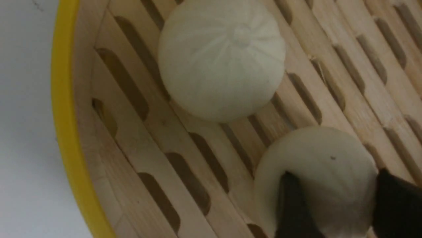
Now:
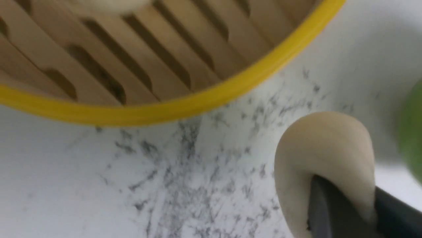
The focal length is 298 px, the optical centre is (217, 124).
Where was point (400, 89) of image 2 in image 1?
out of view
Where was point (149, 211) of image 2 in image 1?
out of view
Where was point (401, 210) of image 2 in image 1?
on the gripper
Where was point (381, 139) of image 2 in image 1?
out of view
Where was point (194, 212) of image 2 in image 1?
out of view
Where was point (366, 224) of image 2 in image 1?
on the gripper
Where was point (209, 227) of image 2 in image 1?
out of view
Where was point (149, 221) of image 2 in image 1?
out of view
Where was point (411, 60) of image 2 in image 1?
out of view
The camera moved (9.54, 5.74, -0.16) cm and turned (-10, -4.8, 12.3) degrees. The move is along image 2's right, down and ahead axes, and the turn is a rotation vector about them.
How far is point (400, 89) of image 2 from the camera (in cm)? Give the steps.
Match in image 1: out of view, so can't triangulate
Depth by eye: about 18.2 cm
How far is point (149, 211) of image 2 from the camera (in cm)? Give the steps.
Match in image 1: out of view, so can't triangulate
Depth by eye: about 18.2 cm
